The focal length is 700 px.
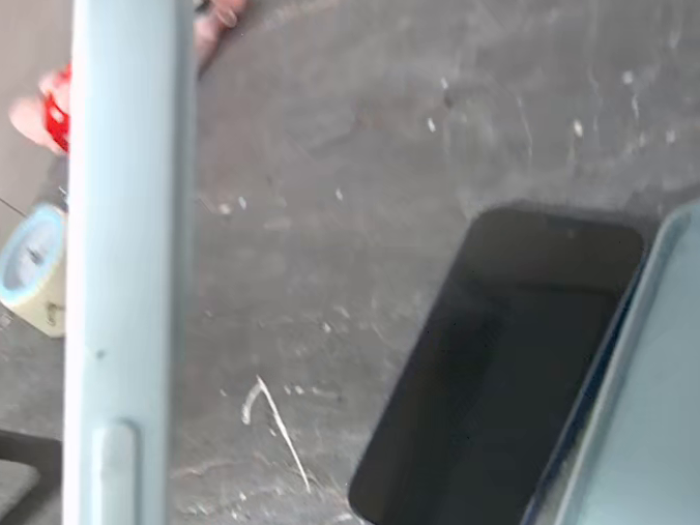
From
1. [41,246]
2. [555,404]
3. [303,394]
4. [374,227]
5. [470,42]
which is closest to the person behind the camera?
[555,404]

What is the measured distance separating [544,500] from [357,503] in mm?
73

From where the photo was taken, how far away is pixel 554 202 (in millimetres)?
360

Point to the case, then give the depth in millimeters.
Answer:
[126, 312], 60 millimeters

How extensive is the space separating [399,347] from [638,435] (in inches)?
4.01

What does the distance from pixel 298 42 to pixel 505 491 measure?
0.322 m

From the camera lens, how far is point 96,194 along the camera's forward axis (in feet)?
0.193

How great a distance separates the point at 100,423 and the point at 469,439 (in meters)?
0.274

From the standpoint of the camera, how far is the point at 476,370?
1.088ft

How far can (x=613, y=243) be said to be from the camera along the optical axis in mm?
328

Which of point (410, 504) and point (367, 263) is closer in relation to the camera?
point (410, 504)

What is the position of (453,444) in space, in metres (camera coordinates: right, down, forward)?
(0.038, 0.073, 0.321)

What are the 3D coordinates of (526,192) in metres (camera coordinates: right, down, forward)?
(0.073, -0.030, 0.369)

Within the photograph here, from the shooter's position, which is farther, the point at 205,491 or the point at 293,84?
the point at 293,84

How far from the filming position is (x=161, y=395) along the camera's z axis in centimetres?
6.2

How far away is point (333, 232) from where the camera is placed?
414 millimetres

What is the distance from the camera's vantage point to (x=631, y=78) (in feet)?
1.216

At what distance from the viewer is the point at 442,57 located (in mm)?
433
